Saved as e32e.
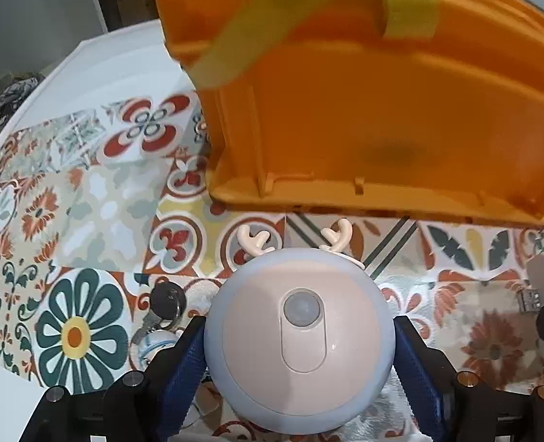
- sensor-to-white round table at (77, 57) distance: 418 mm.
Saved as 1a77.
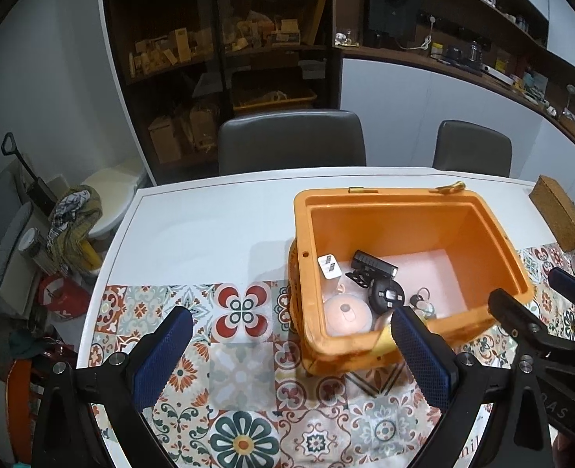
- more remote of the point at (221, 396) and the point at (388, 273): The point at (388, 273).
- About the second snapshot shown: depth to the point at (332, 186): 531 mm.
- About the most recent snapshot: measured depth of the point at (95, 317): 331 mm.
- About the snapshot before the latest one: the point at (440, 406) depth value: 59 mm.
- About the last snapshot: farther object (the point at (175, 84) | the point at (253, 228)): The point at (175, 84).
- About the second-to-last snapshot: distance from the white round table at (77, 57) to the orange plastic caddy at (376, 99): 587 mm.
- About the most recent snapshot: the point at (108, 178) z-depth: 1108 mm.
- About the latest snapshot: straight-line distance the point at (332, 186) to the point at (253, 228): 206 mm.
